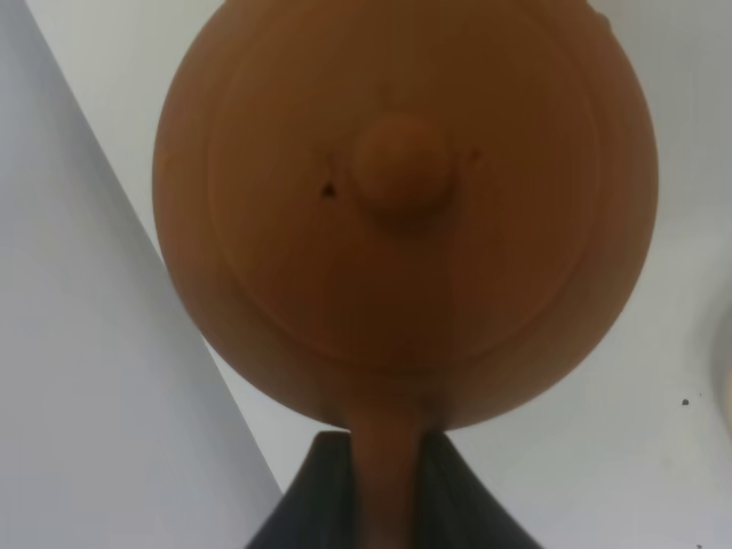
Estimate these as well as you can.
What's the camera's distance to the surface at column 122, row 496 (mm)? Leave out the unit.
327
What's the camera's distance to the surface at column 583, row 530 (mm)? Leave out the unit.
248
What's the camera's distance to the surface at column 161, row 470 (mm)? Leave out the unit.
320
